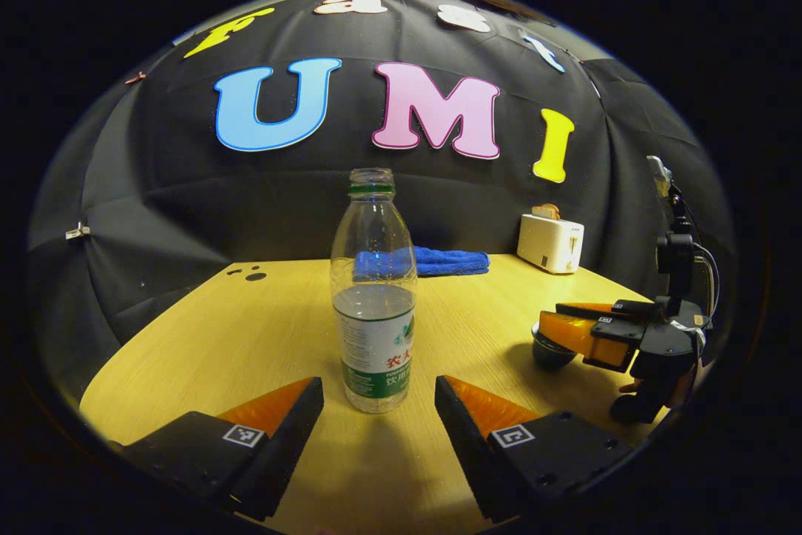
Operator: What is the Euclidean distance between the blue towel near <437, 262> and the bottle near <371, 250>? In centimetres, please. Just the number.
Robot: 42.8
Operator: Can I get the width of the bottle? In centimetres, please. Just the number.
Robot: 5.3
Operator: Find the distance between the bottle and the camera. In centimetres, please. Just the number.
Robot: 13.3
